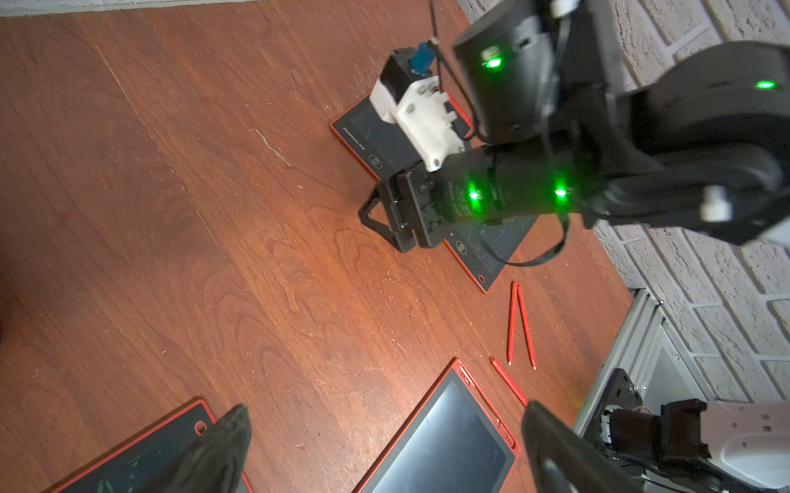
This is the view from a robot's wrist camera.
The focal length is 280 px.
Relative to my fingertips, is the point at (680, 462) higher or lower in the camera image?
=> In the camera image, the point at (680, 462) appears lower than the fingertips.
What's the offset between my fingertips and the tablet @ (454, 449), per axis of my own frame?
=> 2.9 in to the right, 9.6 in down and 4.9 in forward, relative to the hand.
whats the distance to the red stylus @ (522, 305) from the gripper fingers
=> Estimated at 14.8 in.
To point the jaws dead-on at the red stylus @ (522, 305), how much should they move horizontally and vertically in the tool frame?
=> The in-plane displacement from the gripper axis to the red stylus @ (522, 305) amounts to 7.8 in to the right and 6.5 in down.
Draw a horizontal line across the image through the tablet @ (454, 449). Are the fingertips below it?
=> No.
